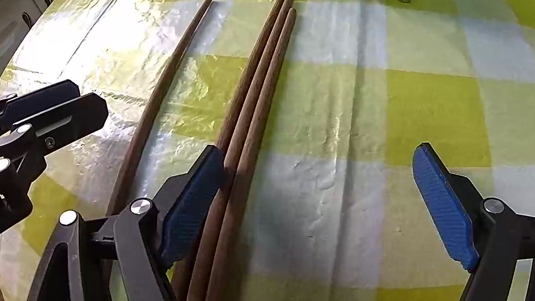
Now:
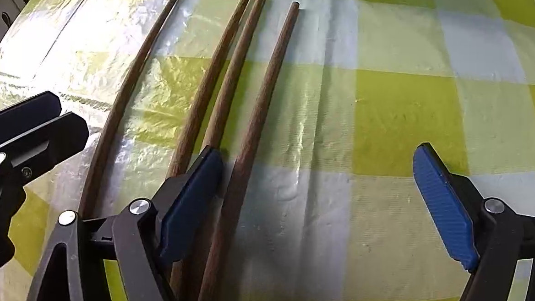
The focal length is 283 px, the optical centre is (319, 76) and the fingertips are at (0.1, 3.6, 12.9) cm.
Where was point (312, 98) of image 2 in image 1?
[346, 95]
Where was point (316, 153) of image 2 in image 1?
[351, 145]
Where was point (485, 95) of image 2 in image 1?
[505, 94]
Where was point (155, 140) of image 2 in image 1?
[193, 133]
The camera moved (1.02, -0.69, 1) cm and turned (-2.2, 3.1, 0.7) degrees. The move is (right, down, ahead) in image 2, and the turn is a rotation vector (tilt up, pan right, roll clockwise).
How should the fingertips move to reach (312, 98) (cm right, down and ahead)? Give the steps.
In image 1: (346, 95)
Lens distortion: small
Without the rotation = (346, 95) rotated by (2.2, -3.1, -0.7) degrees = (331, 84)
Disparity in x = 331 - 312 = 19 px
Pixels from centre = 331 - 319 = 12 px
Depth = (focal length * move right - pixels from centre * move ahead) / disparity = (283 * 1.02 - 12 * 1) / 19 = (288.66 - 12) / 19 = 276.66 / 19 = 14.6 cm
Right of the camera = (x - centre x) * depth / focal length = (312 - 319) * 14.6 / 283 = -0.4 cm
Down from the camera = (y - centre y) * depth / focal length = (98 - 76) * 14.6 / 283 = 1.1 cm
Offset = (right, down, depth) - fingertips = (-0.4, 1.1, 14.6) - (0.1, 3.6, 12.9) = (-0.5, -2.5, 1.7) cm
Would closing now pinch that exact spot? no
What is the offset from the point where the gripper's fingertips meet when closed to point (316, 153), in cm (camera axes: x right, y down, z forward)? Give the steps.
In image 1: (351, 145)
Lens distortion: too large to triangulate
Depth: about 12.5 cm
Right of the camera = (x - centre x) * depth / focal length = (316 - 319) * 12.5 / 283 = -0.1 cm
Down from the camera = (y - centre y) * depth / focal length = (153 - 76) * 12.5 / 283 = 3.4 cm
Offset = (right, down, depth) - fingertips = (-0.1, 3.4, 12.5) - (0.1, 3.6, 12.9) = (-0.2, -0.2, -0.4) cm
Would closing now pinch that exact spot? yes
